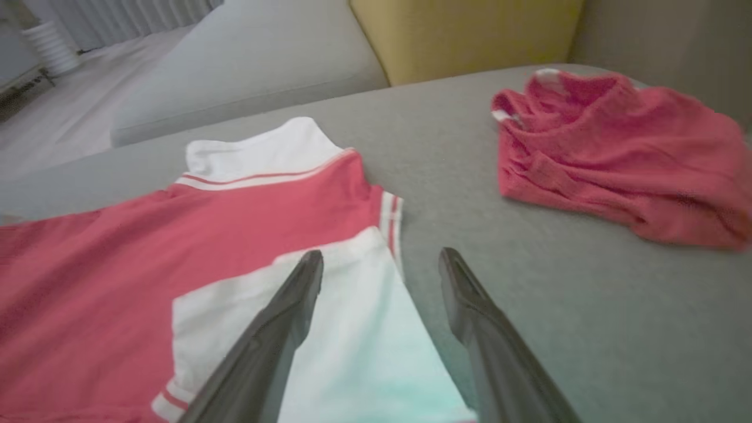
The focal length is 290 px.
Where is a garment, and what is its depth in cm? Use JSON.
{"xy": [617, 151], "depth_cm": 18.4}
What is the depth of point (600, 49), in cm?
45.1
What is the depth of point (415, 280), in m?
0.180
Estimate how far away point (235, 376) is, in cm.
6.1
